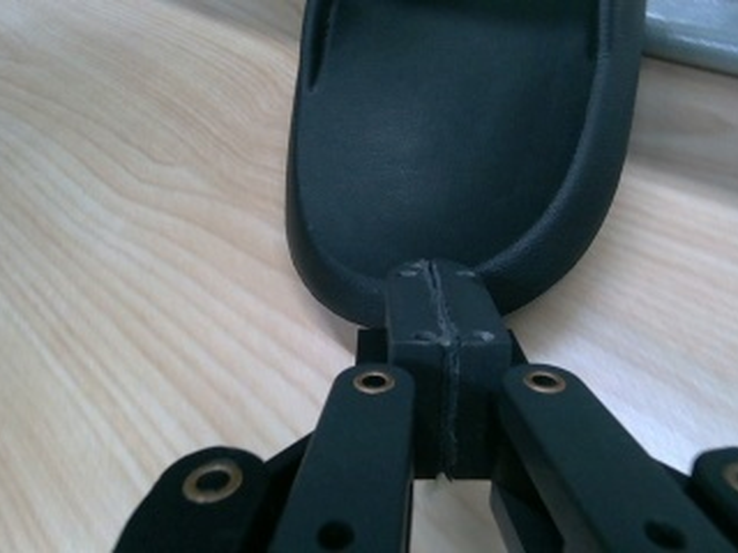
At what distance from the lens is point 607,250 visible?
0.413 feet

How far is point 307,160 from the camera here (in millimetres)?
134

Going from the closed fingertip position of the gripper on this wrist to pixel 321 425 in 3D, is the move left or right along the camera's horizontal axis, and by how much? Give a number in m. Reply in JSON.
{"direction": "left", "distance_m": 0.019}

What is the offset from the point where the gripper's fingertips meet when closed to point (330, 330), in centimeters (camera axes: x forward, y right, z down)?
(2.7, -2.4, 0.8)

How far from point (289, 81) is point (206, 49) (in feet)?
0.192

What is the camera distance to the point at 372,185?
0.124m

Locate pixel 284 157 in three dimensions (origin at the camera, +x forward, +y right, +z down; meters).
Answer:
(0.179, -0.030, -0.042)

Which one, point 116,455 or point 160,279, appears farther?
point 160,279

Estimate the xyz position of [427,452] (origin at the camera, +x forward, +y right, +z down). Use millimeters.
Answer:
(79, 9, 28)

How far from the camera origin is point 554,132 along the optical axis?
0.103m

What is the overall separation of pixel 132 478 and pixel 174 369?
30mm

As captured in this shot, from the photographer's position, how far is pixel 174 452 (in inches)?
5.32

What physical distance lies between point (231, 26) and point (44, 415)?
0.596 ft

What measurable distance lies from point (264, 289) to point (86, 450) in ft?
0.219

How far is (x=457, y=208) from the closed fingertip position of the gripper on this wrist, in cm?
2.3

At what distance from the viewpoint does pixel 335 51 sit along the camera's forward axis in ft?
0.491

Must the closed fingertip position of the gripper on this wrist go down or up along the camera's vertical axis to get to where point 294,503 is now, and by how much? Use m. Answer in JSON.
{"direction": "down", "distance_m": 0.017}

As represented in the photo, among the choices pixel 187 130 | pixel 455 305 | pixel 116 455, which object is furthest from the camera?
pixel 187 130

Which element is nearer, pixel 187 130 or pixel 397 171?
pixel 397 171

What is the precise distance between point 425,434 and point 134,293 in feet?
0.413

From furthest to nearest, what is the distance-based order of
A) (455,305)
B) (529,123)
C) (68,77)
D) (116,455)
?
(68,77)
(116,455)
(529,123)
(455,305)

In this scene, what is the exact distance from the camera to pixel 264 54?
0.216 meters

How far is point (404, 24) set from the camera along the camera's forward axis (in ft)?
0.469

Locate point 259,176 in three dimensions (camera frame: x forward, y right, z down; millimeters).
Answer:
(178, -38, -35)

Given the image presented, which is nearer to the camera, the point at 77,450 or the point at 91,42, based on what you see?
the point at 77,450

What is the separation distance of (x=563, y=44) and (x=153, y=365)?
139 millimetres

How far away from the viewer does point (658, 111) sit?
14.2cm
